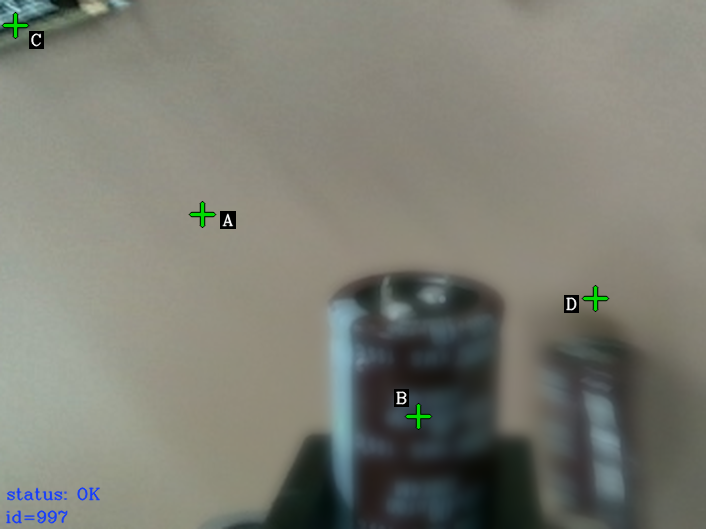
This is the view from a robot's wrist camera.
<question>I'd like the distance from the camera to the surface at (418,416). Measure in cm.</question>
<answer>13.2 cm</answer>
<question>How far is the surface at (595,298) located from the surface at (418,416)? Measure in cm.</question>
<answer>13.5 cm</answer>
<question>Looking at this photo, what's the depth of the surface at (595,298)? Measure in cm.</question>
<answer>24.8 cm</answer>
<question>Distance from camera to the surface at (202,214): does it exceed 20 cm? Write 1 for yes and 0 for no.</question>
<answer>1</answer>
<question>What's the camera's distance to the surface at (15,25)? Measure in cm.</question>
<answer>32.0 cm</answer>
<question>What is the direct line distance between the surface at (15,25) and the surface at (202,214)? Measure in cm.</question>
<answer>10.4 cm</answer>
